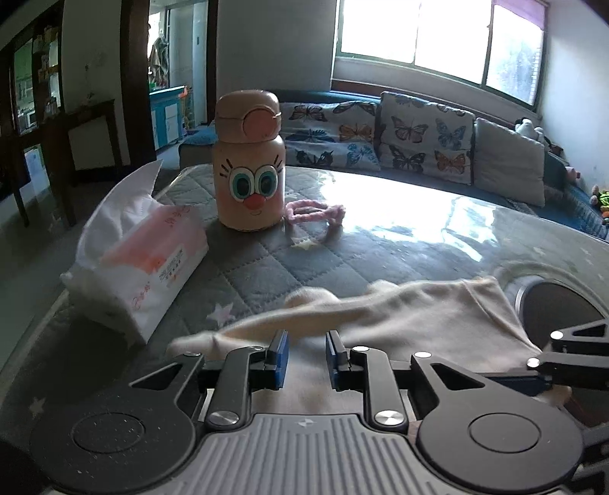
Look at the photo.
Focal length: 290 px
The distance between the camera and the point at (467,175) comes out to 1.51m.
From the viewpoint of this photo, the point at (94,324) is 0.19m away.
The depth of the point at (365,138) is 1.54m.
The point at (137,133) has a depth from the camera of 2.01m.
